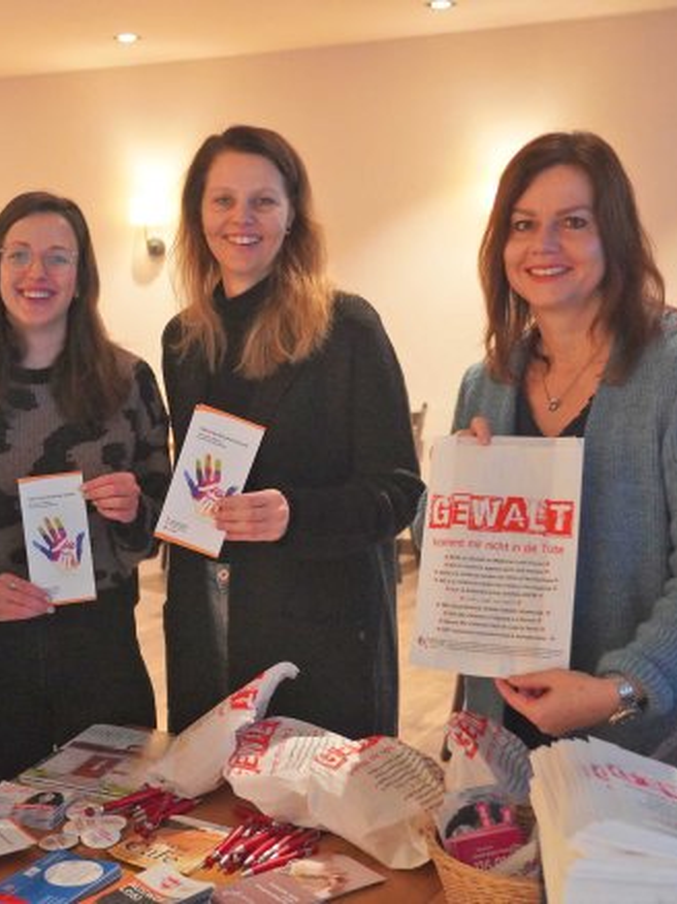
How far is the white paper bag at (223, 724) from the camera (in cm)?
173.2
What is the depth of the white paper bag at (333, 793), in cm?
155.9
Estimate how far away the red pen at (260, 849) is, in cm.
152.1
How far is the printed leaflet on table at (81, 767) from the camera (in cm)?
184.2
